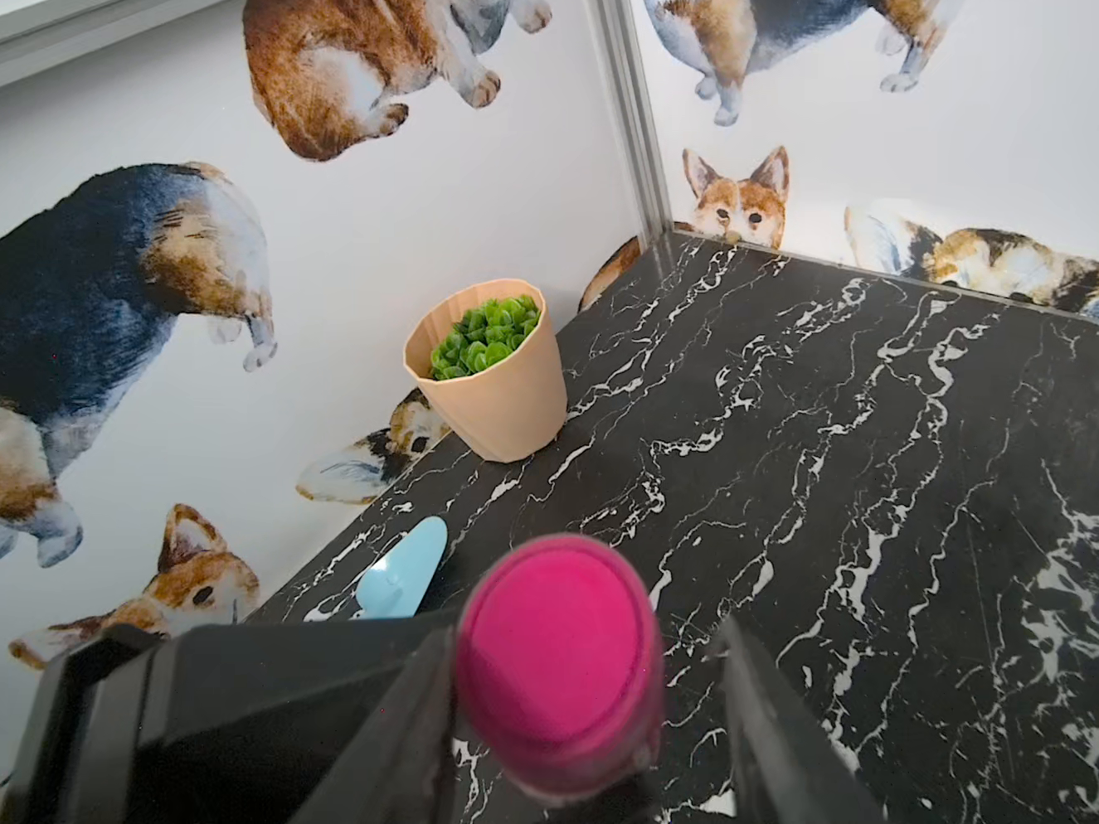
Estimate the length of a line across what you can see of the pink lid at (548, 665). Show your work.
Physical span ≈ 3.1 cm
Edge pixels: (456, 665), (660, 665)
Apparent span = 660 - 456 = 204 px
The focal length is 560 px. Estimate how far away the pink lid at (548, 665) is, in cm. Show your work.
Distance from the camera = focal length × physical span / apparent span = 560 × 3.1 / 204 = 8.5 cm
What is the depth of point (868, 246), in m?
0.610
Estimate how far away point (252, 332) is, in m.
0.480
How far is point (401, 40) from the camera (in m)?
0.497
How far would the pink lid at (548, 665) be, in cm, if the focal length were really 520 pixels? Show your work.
Distance from the camera = focal length × physical span / apparent span = 520 × 3.1 / 204 = 7.9 cm
